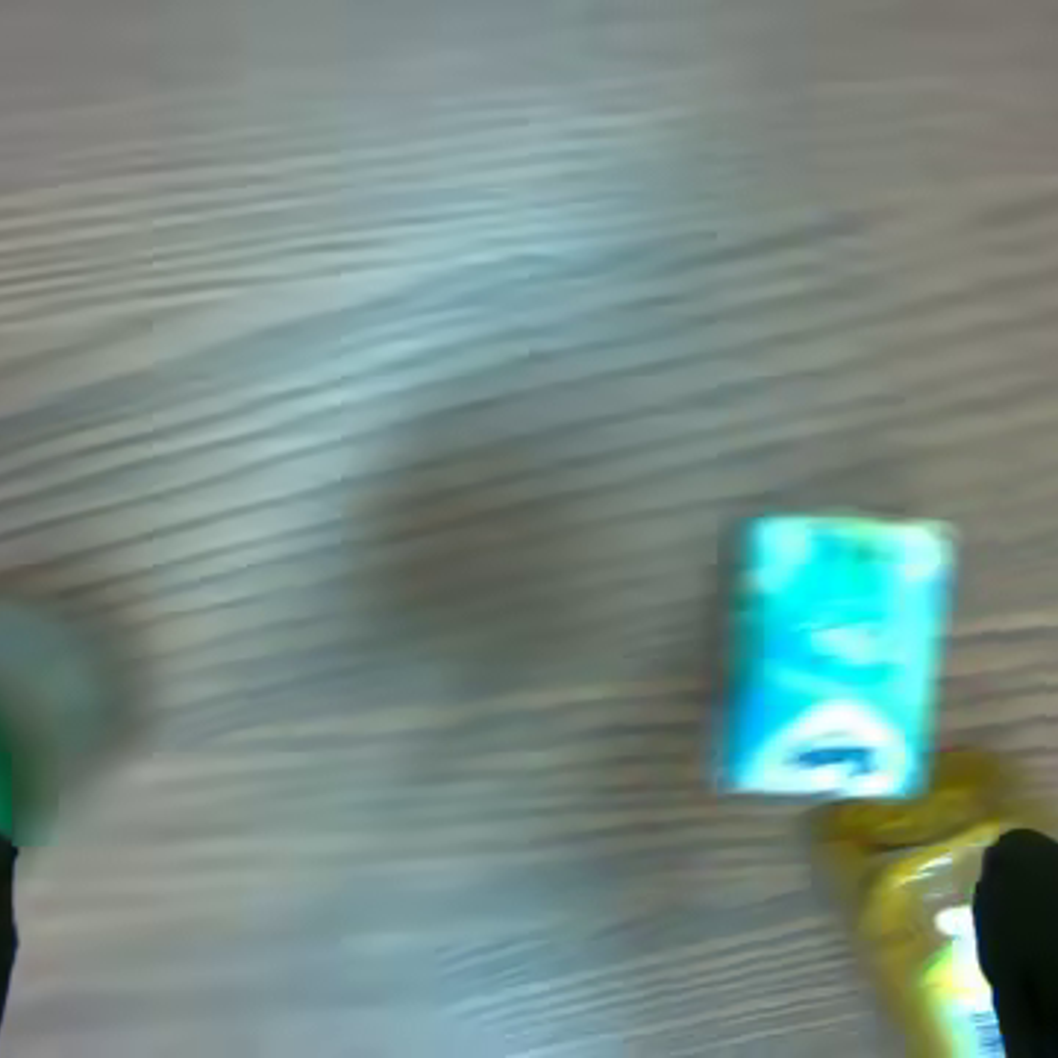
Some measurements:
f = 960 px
Sanity check: how long is the small teal packet really? (Unit: centimetres) A rough figure will do. Say it as you would aloud.

Seven centimetres

Edge to edge, how wide is the small teal packet? (Unit: centimetres) A rough figure will do. Say it as you would aloud.

Five centimetres

How far is the yellow bottle at (897, 847) away from the small teal packet at (844, 577)? (Unit: centimetres) A rough figure will do. Say it as you would aloud.

Eight centimetres

The yellow bottle — depth? (Unit: centimetres) A rough figure will do. Say it as you would aloud.

Twenty-six centimetres

